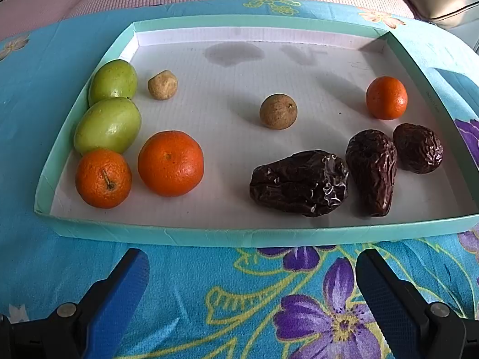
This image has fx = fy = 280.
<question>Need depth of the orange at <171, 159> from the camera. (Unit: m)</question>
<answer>0.146 m</answer>
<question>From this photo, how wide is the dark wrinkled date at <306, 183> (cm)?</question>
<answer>3.4 cm</answer>
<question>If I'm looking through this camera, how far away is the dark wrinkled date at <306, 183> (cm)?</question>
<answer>14.5 cm</answer>
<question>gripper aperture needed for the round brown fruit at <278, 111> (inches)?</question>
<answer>1.0 in</answer>
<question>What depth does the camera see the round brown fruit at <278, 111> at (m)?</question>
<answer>0.183 m</answer>
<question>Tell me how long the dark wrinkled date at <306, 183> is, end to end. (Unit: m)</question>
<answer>0.053 m</answer>
